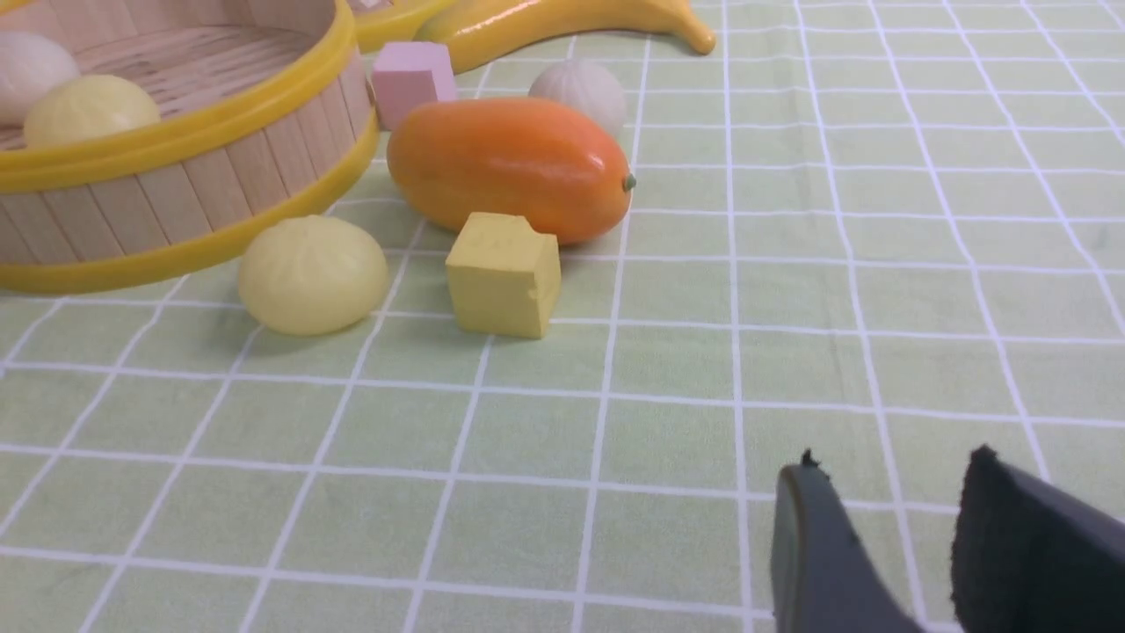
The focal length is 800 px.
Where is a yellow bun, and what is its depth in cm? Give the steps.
Location: (314, 280)
Edge pixels: (238, 286), (386, 264)
Apparent size = sqrt((386 - 238)^2 + (286 - 264)^2) = 150 px
True size ≈ 5.7 cm
Distance from the camera = focal length * true size / apparent size = 800 * 5.7 / 150 = 30.4 cm
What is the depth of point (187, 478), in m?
0.281
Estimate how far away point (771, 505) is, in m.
0.251
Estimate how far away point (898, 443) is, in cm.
26.2
